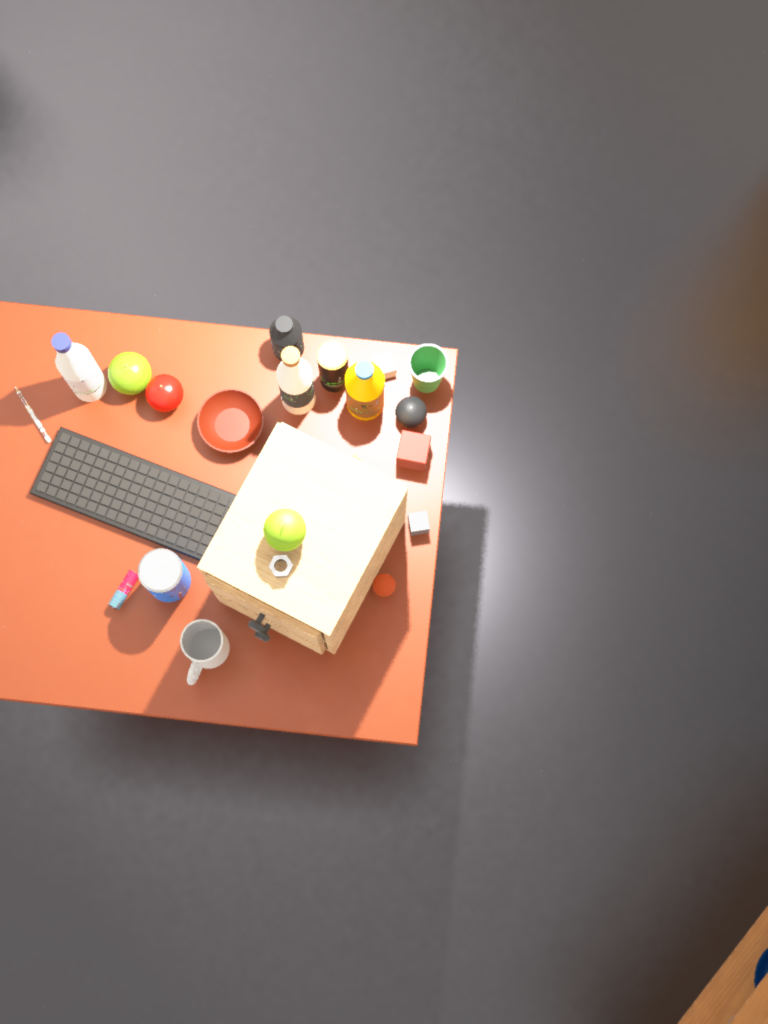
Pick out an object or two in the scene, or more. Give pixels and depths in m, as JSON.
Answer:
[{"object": "bottle", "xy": [295, 382], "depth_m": 2.256}]

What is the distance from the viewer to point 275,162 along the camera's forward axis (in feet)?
11.115

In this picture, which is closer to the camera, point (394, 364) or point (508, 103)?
point (394, 364)

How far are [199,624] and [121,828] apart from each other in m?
0.969

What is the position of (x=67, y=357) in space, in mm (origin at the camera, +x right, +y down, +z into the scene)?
(-520, -254, 2227)

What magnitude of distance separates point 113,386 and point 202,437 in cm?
18.2

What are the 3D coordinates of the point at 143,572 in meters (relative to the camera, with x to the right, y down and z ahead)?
(-0.396, 0.100, 2.233)

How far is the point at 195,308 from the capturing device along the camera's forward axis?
10.830 ft

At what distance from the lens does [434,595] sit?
10.320ft

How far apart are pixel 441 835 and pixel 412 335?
1.181 m

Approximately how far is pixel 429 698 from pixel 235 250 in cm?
119.3

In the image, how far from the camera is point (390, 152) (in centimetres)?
339.5

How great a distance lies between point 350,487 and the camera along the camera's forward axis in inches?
83.97

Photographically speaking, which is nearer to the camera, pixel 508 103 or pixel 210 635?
pixel 210 635

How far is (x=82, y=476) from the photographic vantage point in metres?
2.365

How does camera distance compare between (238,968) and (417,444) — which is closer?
(417,444)

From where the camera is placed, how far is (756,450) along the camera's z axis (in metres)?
3.226

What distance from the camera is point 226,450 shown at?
2361mm
